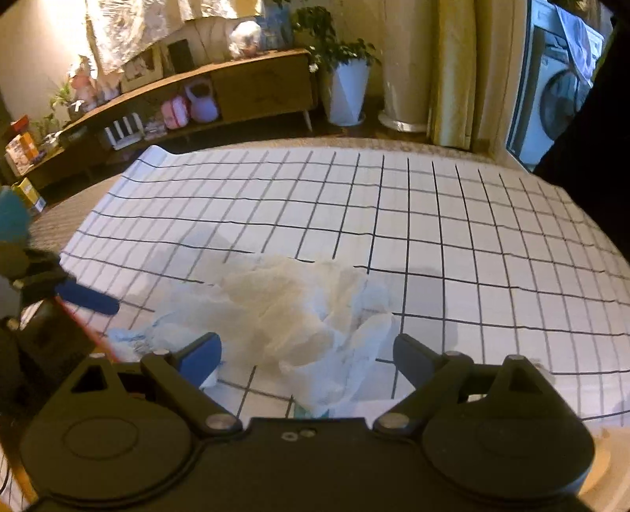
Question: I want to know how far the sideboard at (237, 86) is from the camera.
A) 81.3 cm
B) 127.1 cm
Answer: B)

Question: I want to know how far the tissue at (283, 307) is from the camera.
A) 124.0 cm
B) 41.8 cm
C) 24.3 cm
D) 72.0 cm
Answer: C)

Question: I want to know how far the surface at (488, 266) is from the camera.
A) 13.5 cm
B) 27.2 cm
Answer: B)

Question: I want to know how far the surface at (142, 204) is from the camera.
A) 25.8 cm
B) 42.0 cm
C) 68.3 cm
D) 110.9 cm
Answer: B)

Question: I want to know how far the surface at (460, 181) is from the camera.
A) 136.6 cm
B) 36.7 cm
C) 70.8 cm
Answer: B)

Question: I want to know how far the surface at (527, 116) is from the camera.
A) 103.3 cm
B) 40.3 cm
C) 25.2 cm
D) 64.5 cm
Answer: A)

